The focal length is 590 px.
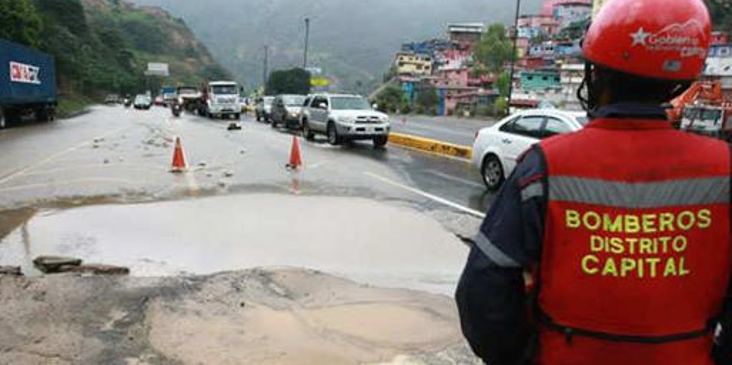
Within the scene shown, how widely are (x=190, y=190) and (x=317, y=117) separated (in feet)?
35.5

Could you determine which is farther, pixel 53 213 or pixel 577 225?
pixel 53 213

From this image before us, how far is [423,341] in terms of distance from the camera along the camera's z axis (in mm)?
4190

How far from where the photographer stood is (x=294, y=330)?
4261 millimetres

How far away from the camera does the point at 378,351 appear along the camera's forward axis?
397 cm

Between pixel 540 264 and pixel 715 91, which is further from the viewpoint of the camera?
pixel 715 91

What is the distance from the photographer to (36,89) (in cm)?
2907

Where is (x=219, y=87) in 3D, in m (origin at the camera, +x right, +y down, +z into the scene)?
(-8.84, -5.70, 35.76)

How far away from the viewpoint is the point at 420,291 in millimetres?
5369

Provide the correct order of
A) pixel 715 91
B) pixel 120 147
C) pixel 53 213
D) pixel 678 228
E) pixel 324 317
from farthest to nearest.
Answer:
pixel 715 91, pixel 120 147, pixel 53 213, pixel 324 317, pixel 678 228

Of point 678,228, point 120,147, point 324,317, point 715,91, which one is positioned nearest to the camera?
point 678,228

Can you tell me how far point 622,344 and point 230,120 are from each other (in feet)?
113

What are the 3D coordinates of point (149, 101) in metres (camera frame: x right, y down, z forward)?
(-20.47, -7.60, 56.02)

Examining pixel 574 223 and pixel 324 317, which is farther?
pixel 324 317

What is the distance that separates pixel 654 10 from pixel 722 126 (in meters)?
30.2

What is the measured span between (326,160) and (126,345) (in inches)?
437

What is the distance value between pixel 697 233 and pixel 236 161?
1296 centimetres

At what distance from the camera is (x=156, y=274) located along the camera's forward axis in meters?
5.56

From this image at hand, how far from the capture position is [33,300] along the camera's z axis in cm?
462

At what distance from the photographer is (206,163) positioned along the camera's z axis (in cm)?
1343

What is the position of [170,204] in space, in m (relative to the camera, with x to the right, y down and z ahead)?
(-2.88, 0.33, 8.73)

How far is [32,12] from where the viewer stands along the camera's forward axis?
45.6 m

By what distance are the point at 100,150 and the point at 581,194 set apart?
52.5 feet
